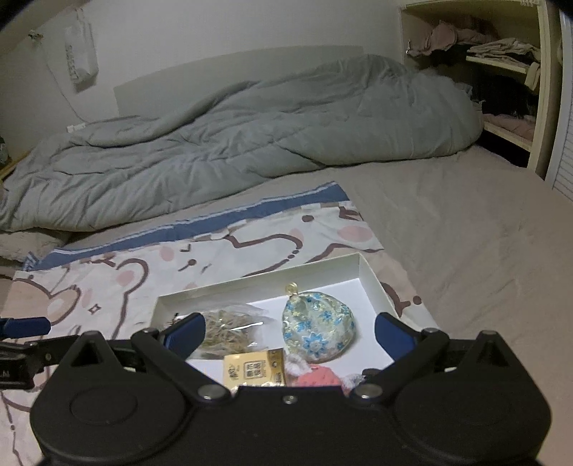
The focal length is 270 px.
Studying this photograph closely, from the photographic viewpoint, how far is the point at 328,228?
50.0 centimetres

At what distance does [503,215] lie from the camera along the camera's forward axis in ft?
1.593

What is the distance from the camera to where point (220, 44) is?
866 millimetres

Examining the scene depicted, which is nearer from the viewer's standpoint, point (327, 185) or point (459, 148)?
point (327, 185)

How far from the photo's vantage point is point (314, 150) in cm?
71.6

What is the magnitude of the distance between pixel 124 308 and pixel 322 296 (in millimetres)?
354

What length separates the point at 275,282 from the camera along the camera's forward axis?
1.265ft

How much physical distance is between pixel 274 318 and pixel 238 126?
0.614m

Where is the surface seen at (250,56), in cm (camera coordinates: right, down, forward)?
(-18.0, -82.6, 92.3)

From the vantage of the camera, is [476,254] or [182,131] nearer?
[476,254]

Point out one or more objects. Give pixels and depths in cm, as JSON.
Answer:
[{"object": "bear cloth", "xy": [107, 283], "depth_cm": 45.5}, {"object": "blue floral pouch", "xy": [318, 325], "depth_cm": 31.8}, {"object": "small gold box", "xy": [254, 369], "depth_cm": 28.0}, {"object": "shallow white box", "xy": [369, 276], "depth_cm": 36.1}, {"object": "rumpled grey duvet", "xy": [251, 129], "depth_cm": 71.9}]

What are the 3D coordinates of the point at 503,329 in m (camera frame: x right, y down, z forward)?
(0.319, 0.123, 0.296)

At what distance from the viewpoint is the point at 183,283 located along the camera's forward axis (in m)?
0.449

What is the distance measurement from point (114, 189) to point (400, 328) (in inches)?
32.40

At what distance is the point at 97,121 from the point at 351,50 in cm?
120.9

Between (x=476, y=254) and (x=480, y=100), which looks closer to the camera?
(x=476, y=254)

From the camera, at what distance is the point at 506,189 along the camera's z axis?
1.829 feet

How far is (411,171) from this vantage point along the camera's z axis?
0.684 metres
